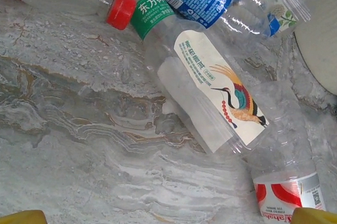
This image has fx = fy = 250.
Centering the claw on the crane-labelled bottle located at x=217, y=87 means moving it 1.8 inches to the right and 0.5 inches up.
Counting only the direction the gripper points, the crane-labelled bottle located at x=217, y=87 is ahead of the jaw tips by 5.9 inches.
